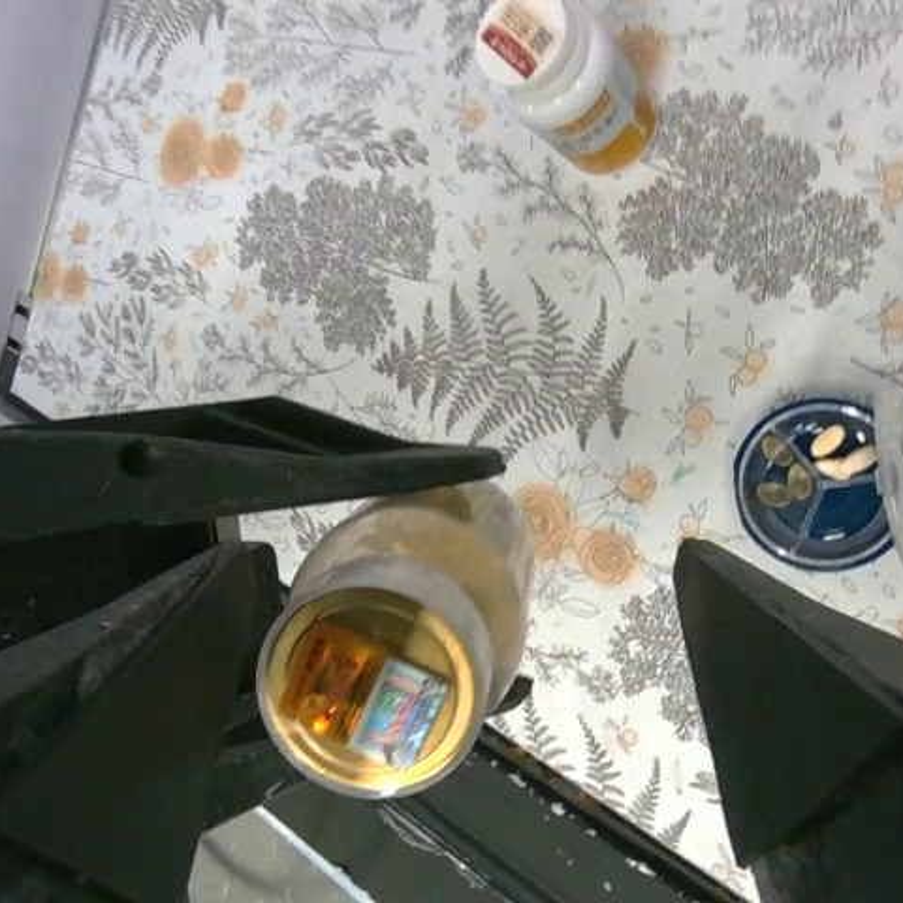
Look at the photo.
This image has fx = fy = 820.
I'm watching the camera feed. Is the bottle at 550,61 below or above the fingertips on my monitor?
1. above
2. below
1.
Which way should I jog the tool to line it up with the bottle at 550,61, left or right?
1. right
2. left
1.
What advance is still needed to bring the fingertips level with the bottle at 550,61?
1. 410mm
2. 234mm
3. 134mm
2.
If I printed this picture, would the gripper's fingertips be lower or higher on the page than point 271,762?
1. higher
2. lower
1.
